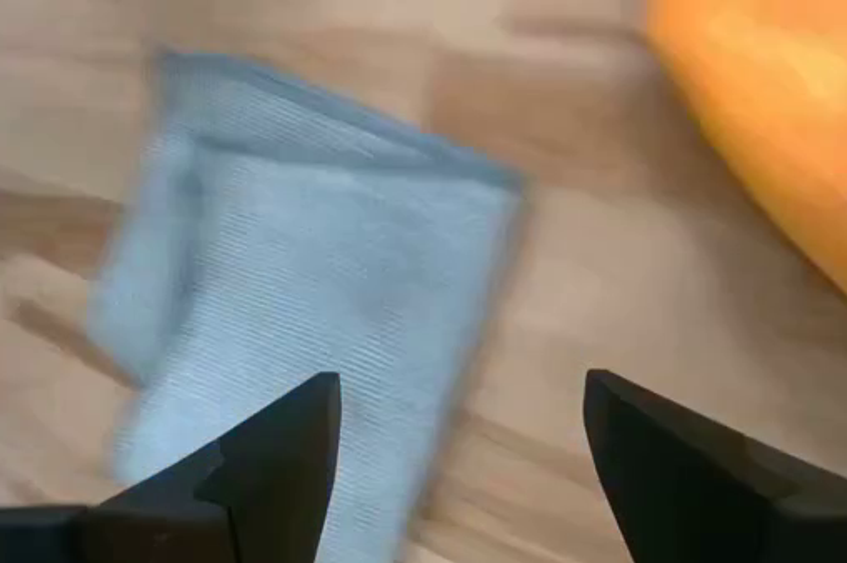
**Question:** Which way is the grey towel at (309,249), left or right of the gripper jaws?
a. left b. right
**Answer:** a. left

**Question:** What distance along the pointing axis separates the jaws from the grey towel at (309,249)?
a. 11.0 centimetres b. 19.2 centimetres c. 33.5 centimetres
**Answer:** a. 11.0 centimetres

